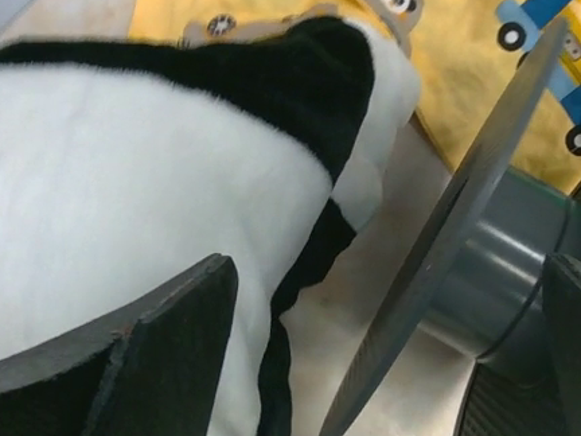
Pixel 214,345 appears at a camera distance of one hundred thirty-eight millimetres.
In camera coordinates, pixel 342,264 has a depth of three hundred forty-seven millimetres.
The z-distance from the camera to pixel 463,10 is three hundred forty-five millimetres.
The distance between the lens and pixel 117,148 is one hundred ninety millimetres.
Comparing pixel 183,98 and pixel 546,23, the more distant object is pixel 546,23.
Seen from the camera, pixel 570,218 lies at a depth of two hundred twelve millimetres.
